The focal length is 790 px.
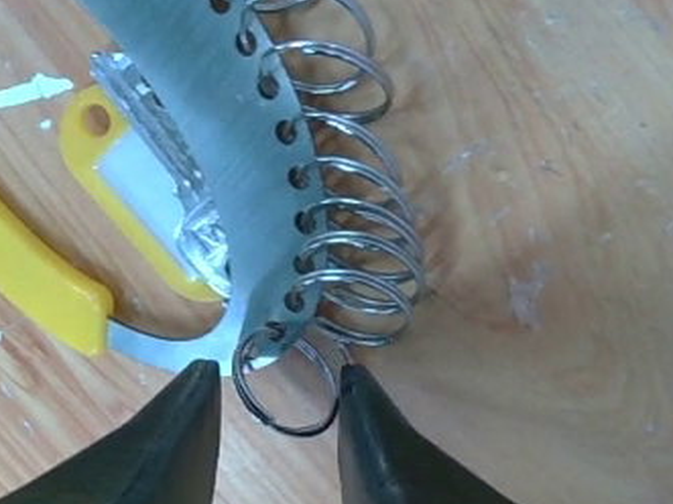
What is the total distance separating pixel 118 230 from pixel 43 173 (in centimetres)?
2.1

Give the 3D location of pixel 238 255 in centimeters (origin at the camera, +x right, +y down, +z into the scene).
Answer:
(-1.8, 0.1, 14.9)

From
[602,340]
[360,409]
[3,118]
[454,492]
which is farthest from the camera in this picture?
[3,118]

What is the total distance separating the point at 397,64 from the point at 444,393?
0.062 m

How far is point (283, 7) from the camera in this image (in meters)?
0.136

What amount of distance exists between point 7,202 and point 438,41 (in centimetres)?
10.3

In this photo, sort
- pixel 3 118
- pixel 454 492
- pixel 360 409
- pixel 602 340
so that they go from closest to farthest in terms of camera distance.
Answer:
1. pixel 454 492
2. pixel 360 409
3. pixel 602 340
4. pixel 3 118

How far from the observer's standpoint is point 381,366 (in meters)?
0.155

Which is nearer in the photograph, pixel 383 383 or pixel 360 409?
pixel 360 409

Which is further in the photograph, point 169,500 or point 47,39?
point 47,39

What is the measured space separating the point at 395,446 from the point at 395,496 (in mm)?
16

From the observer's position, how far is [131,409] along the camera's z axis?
7.22 inches

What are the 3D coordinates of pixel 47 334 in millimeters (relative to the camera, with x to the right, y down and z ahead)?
(-68, 20, 185)

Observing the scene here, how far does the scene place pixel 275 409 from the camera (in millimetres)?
168

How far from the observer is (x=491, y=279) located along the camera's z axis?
0.462ft

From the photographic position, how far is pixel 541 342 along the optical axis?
0.142 m

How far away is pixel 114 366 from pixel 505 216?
9.7 centimetres

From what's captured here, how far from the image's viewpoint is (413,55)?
0.132 meters

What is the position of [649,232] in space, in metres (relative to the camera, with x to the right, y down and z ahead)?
(0.050, -0.003, 0.129)

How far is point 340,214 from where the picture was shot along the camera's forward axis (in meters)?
0.142

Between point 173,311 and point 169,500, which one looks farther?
point 173,311

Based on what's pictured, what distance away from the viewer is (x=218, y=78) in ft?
0.449

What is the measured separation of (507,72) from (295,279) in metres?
0.052
